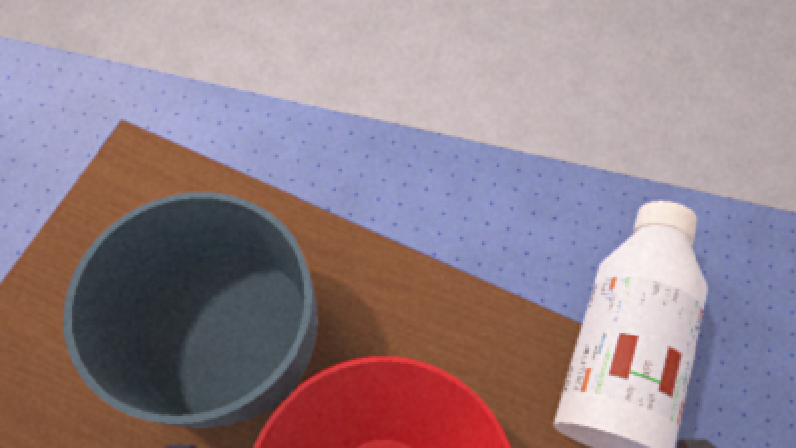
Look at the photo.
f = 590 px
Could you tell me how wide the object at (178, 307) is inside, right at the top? 3.7 inches
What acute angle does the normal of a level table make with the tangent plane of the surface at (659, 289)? 81 deg
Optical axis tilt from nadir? 24 deg
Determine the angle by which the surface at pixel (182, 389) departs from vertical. 90 deg
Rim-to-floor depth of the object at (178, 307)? 2.3 inches
